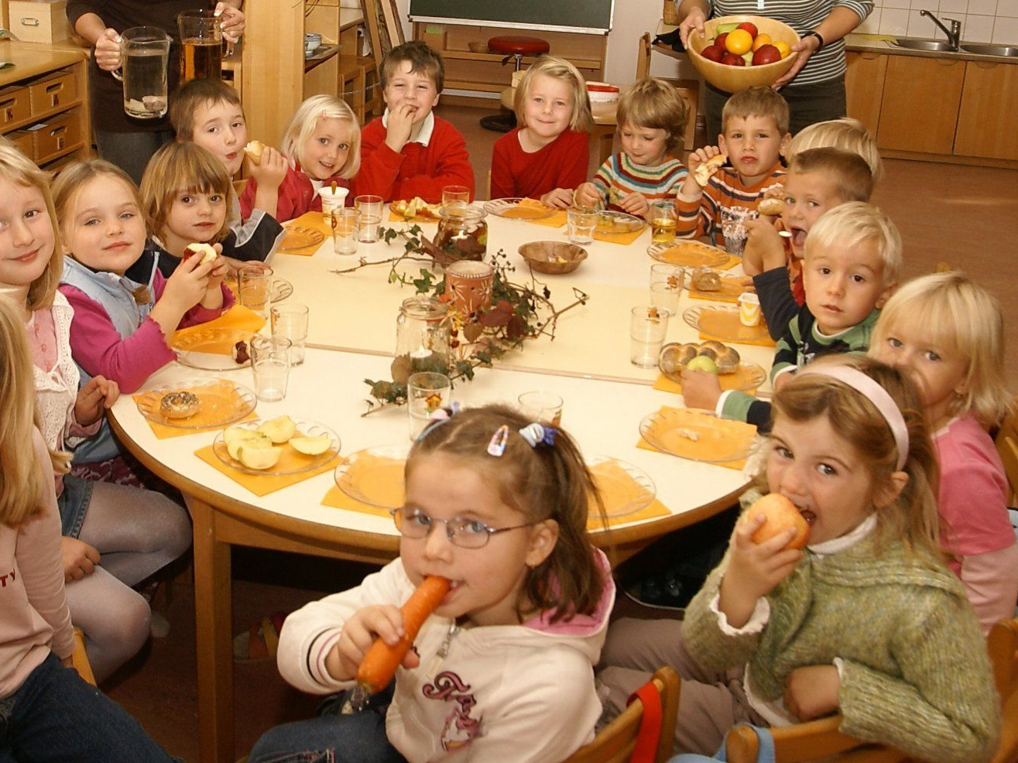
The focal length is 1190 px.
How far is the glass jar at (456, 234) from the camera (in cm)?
280.9
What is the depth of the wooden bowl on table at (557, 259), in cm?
295.3
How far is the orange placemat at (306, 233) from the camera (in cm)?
315.2
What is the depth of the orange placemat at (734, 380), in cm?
233.8
